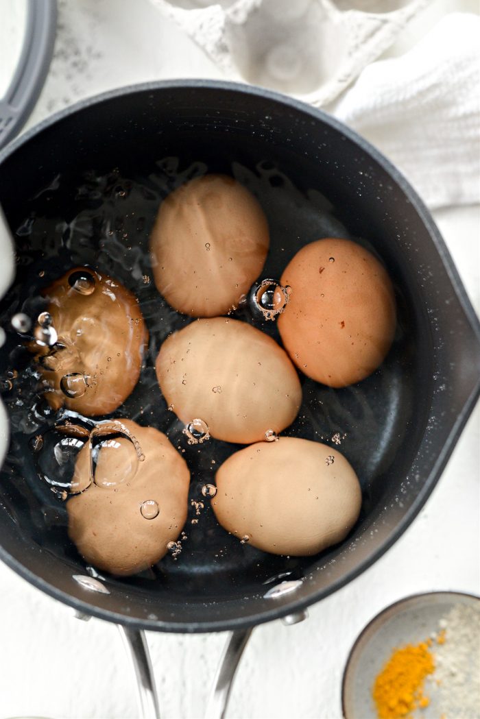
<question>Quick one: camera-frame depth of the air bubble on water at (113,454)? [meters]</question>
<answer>0.42 m</answer>
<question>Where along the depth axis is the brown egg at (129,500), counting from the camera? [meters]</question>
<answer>0.41 m</answer>
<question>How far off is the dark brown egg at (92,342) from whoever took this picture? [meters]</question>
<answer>0.42 m</answer>
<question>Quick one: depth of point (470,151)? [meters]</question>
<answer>0.45 m</answer>
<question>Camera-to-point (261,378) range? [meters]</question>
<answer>0.41 m</answer>
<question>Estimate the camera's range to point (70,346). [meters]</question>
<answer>0.42 m</answer>
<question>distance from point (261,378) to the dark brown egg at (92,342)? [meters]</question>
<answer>0.07 m</answer>
